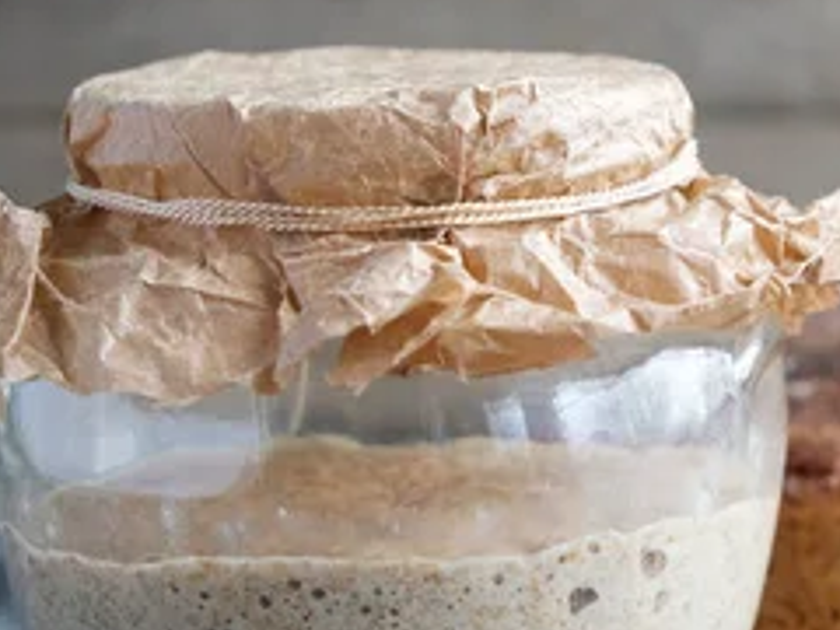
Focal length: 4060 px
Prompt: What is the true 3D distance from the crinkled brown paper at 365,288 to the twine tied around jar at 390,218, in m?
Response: My estimate is 0.014 m.

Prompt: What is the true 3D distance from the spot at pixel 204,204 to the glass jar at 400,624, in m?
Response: My estimate is 0.069 m.

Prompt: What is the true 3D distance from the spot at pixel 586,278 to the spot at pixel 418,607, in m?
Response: My estimate is 0.055 m.

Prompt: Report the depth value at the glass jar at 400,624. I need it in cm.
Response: It's 60.4 cm away.

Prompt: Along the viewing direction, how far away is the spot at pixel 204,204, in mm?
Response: It's 596 mm away.

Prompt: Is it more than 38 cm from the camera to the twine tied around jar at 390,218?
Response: yep

